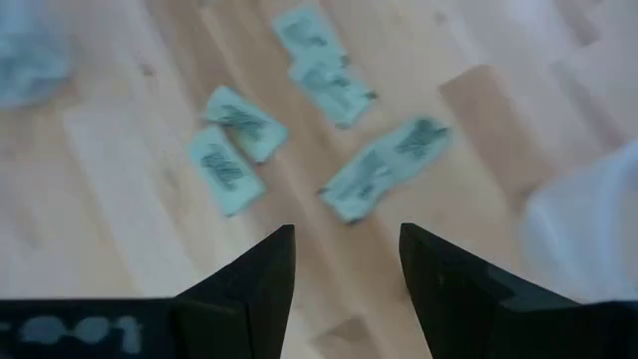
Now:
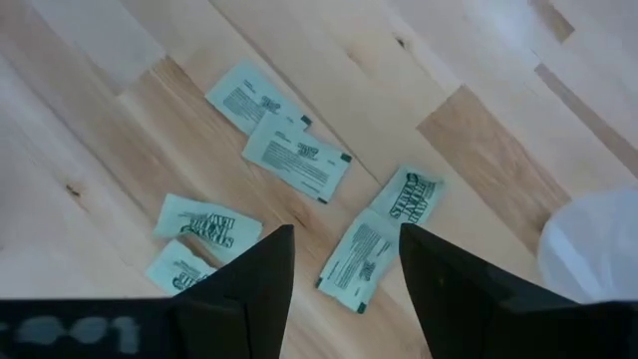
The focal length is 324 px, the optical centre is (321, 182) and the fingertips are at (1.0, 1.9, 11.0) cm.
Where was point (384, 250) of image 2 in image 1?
[385, 175]
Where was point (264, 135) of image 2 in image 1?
[308, 62]
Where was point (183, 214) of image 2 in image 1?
[227, 106]
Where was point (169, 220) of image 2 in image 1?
[214, 110]
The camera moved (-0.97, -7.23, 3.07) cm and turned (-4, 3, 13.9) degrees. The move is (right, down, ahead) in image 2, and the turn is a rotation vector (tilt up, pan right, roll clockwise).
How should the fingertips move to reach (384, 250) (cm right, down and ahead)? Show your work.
In image 1: (385, 175)
Lens distortion: small
With the camera's turn undone = (385, 175) rotated by (4, -3, -13.9) degrees = (362, 140)
Shift in y = 140 − 250 = -110 px
Pixels from centre = 140 − 182 = -42 px
Depth = (focal length × move down − pixels from centre × move ahead) ÷ shift = (324 × (-7.23) − (-42) × 3.07) ÷ (-110) = (-2342.52 − (-128.94)) ÷ (-110) = -2213.58 ÷ (-110) = 20.1 cm
Right of the camera = (x − centre x) × depth ÷ focal length = (384 − 321) × 20.1 ÷ 324 = 3.9 cm
Down from the camera = (y − centre y) × depth ÷ focal length = (250 − 182) × 20.1 ÷ 324 = 4.2 cm
From the fingertips = (right, down, depth) − fingertips = (3.9, 4.2, 20.1) − (1.0, 1.9, 11.0) = (2.9, 2.3, 9.1) cm
Is that point where the fingertips would close? no
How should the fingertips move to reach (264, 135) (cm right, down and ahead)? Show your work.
In image 1: (308, 62)
Lens distortion: small
With the camera's turn undone = (308, 62) rotated by (4, -3, -13.9) degrees = (258, 44)
Shift in y = 44 − 135 = -91 px
Pixels from centre = 44 − 182 = -138 px
Depth = (focal length × move down − pixels from centre × move ahead) ÷ shift = (324 × (-7.23) − (-138) × 3.07) ÷ (-91) = (-2342.52 − (-423.66)) ÷ (-91) = -1918.86 ÷ (-91) = 21.1 cm
Right of the camera = (x − centre x) × depth ÷ focal length = (264 − 321) × 21.1 ÷ 324 = -3.7 cm
Down from the camera = (y − centre y) × depth ÷ focal length = (135 − 182) × 21.1 ÷ 324 = -3.1 cm
From the fingertips = (right, down, depth) − fingertips = (-3.7, -3.1, 21.1) − (1.0, 1.9, 11.0) = (-4.7, -5.0, 10.1) cm
Is that point where the fingertips would close? no
